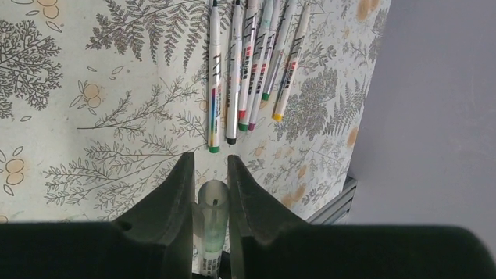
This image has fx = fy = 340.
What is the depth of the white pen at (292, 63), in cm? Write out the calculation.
Physical span ≈ 13.0 cm
Edge pixels: (277, 120), (308, 4)
Apparent span = √((308 - 277)² + (120 - 4)²) = 120 px
Distance from the camera = focal length · physical span / apparent span = 340 · 13.0 / 120 = 36.8 cm
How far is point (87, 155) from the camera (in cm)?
22.3
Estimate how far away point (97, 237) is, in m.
0.03
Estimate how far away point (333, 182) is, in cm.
61.3
